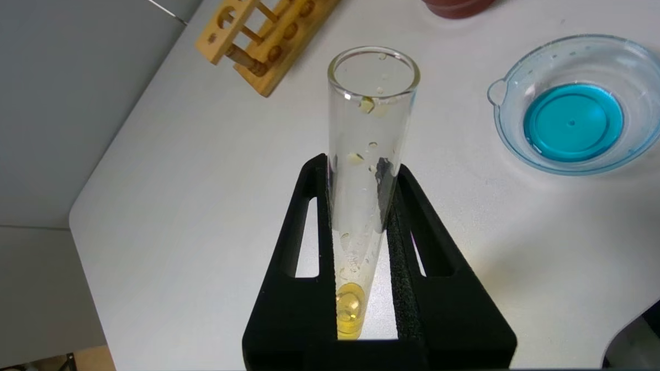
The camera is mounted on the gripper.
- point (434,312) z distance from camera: 72 millimeters.
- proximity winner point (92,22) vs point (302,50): Point (302,50).
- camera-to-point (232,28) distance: 318 millimeters.
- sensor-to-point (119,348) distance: 465 millimeters.
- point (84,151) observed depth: 551 millimeters.
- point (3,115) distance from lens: 453 millimeters.
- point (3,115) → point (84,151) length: 112 millimeters.
